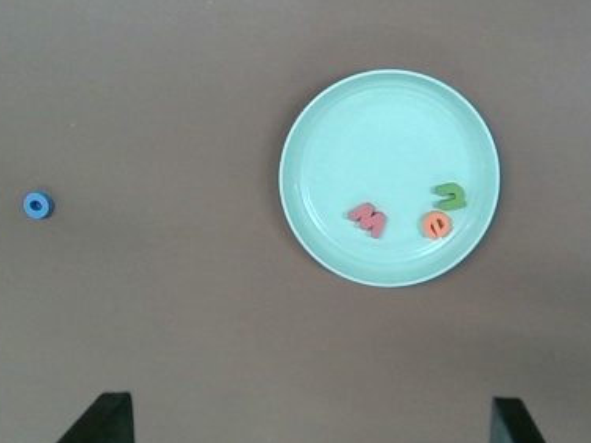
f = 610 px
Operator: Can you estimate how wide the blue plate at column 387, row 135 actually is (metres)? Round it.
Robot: 0.20
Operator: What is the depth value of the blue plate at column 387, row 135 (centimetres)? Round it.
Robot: 56
